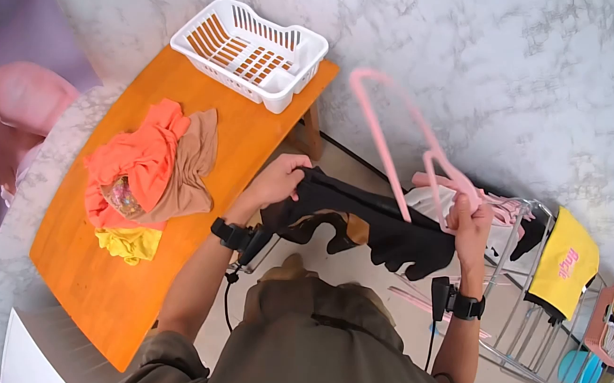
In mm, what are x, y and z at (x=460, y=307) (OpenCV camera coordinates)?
(232, 173, 367)

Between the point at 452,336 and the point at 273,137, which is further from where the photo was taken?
the point at 273,137

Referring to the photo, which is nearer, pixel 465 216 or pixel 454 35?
pixel 465 216

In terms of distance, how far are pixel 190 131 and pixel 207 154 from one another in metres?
0.087

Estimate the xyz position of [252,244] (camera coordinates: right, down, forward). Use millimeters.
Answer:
(-85, 83, 443)

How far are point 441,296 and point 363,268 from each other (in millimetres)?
1010

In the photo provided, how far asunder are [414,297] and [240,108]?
732mm

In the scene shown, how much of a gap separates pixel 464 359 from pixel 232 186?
65.7cm

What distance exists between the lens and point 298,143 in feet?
4.633

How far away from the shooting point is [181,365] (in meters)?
0.251

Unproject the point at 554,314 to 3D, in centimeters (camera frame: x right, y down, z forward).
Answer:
(76.3, 36.7, 58.2)

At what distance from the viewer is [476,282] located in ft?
1.158

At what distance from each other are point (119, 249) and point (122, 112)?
44.6 centimetres

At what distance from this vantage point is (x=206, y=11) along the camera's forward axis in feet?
2.407

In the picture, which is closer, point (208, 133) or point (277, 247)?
point (208, 133)

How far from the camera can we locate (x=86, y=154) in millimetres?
744

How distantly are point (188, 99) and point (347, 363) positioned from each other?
829mm

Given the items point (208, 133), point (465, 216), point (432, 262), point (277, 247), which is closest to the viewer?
point (465, 216)

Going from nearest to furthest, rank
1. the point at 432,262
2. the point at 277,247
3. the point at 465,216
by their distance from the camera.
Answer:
the point at 465,216
the point at 432,262
the point at 277,247

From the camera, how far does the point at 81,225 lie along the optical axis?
69.4cm

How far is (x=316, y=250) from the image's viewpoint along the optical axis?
141.9 cm

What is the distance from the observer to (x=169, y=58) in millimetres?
835

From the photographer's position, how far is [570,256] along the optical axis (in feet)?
1.958
